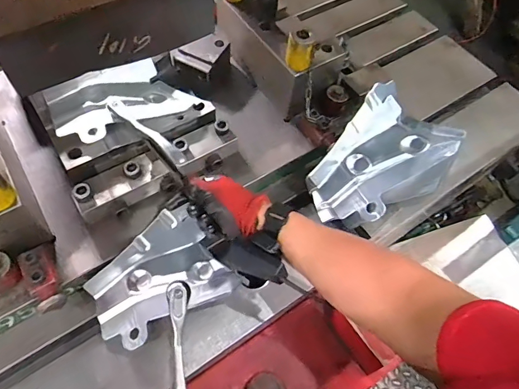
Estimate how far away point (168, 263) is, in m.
0.538
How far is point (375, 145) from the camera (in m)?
0.603
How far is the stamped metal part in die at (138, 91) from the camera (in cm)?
65.1
